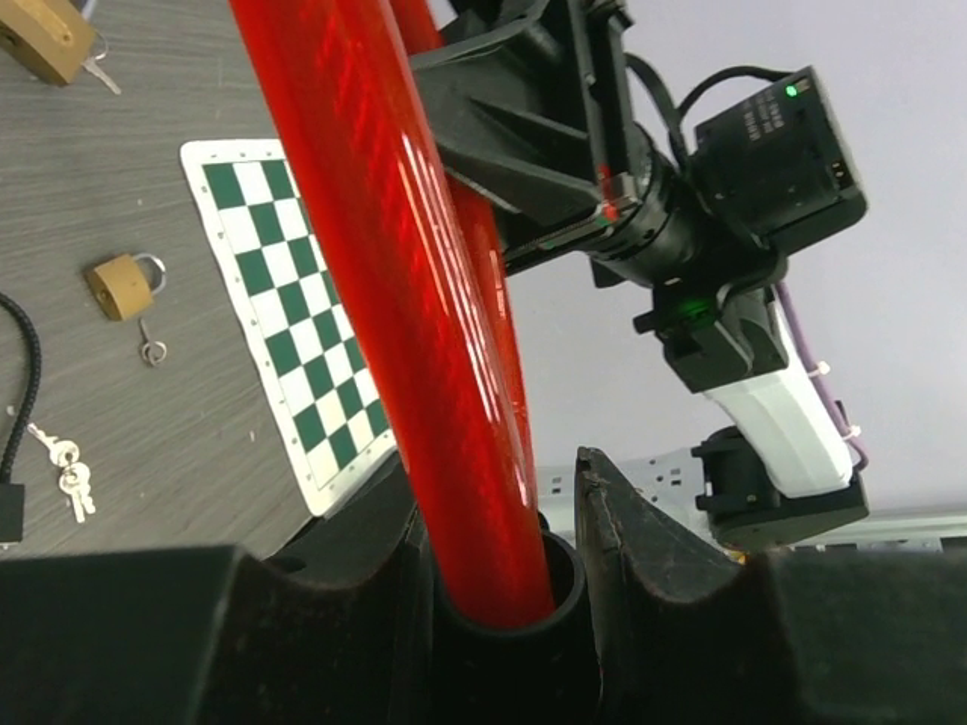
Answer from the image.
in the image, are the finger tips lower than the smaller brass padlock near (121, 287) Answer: yes
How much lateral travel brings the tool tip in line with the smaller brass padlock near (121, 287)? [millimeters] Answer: 269 millimeters to the left
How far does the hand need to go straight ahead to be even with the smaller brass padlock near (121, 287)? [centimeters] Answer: about 23.1 centimeters
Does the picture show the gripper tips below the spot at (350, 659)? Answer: no
